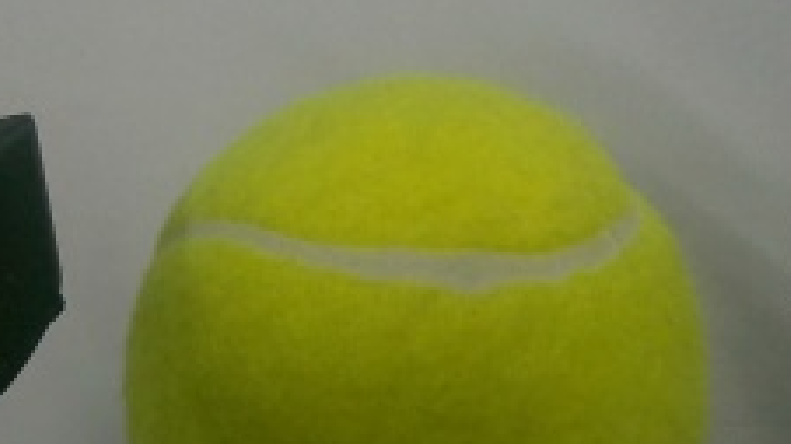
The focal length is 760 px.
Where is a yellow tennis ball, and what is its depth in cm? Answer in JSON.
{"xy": [418, 340], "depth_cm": 6.1}
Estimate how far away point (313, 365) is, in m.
0.06
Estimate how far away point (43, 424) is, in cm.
13.4
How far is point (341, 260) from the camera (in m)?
0.07
